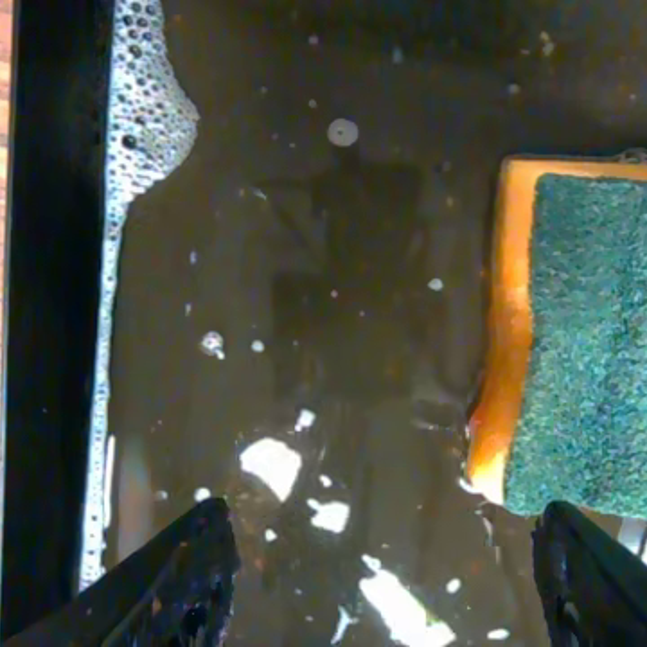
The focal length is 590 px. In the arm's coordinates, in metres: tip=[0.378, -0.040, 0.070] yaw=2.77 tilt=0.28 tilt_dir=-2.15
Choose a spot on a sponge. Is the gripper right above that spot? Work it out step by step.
Sponge: pixel (619, 232)
Going straight down, the gripper lands at: (367, 397)
Offset right in the image ≈ 0.059 m
Offset up in the image ≈ 0.048 m
Image right, in the arm's axes = (cos(yaw), sin(yaw)) = (cos(2.77), sin(2.77)) = (-0.932, 0.363)
Image up, in the arm's axes = (-sin(yaw), cos(yaw)) = (-0.363, -0.932)
Move = offset right * image right + offset up * image up = 0.059 * (-0.932, 0.363) + 0.048 * (-0.363, -0.932) = (-0.072, -0.023) m
New position = tip + move = (0.378, -0.040) + (-0.072, -0.023) = (0.306, -0.063) m
Length of the move = sqrt((-0.072)^2 + (-0.023)^2) = 0.076 m
Lined up (within 0.02 m)? 0.076 >= 0.02, so no
